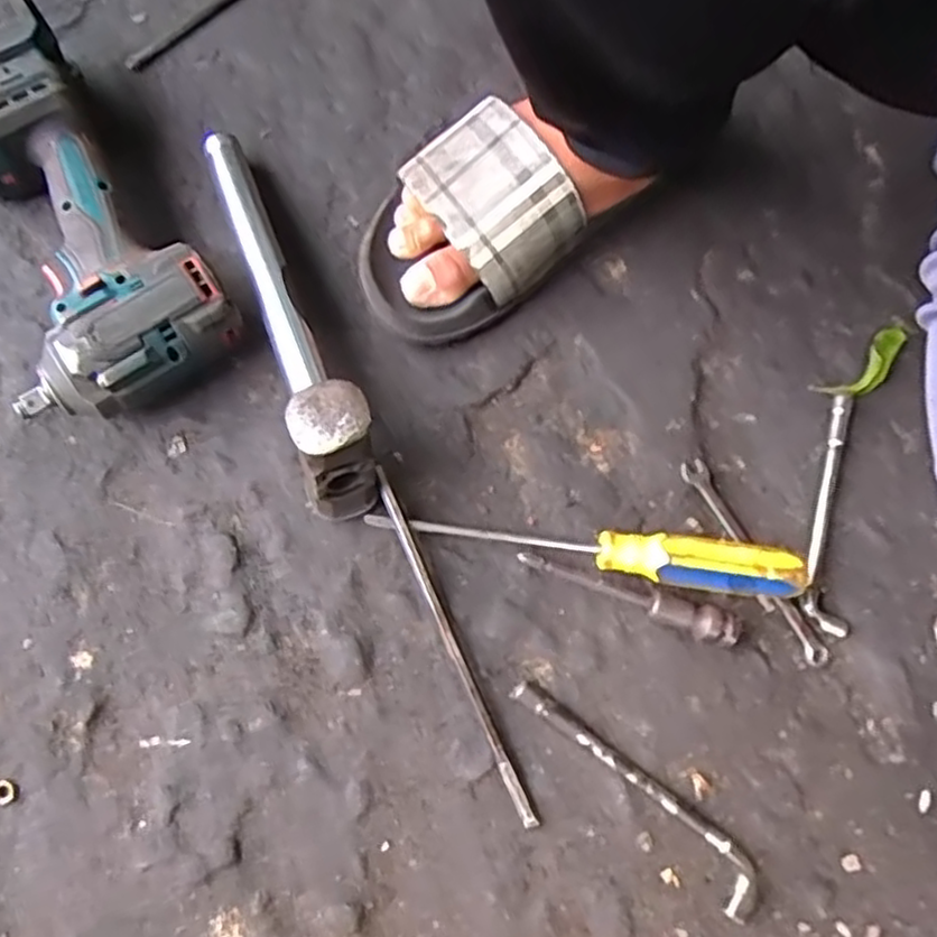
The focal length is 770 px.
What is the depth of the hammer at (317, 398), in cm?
48.2
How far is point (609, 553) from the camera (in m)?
0.45
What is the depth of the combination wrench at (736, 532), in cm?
48.4
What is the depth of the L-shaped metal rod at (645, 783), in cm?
44.2
